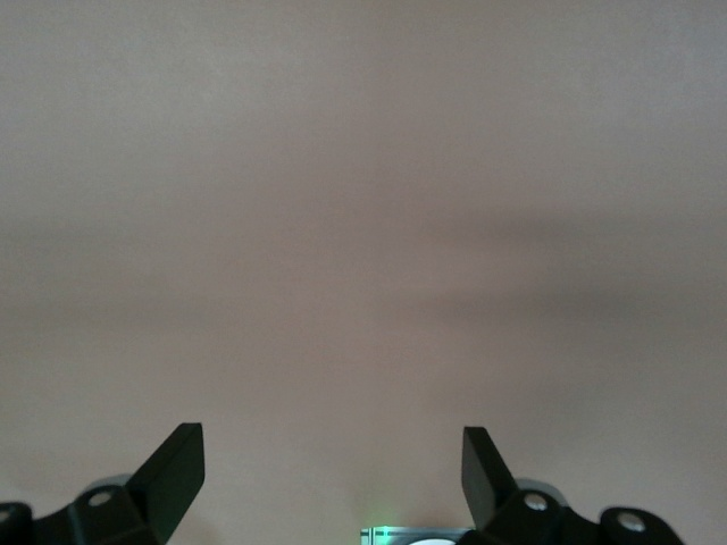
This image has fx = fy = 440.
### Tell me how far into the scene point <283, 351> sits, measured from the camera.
55.7 cm

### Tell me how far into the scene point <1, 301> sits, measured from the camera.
54.3 cm

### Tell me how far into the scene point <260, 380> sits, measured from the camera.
57.1 cm

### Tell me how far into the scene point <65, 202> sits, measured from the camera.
50.2 cm

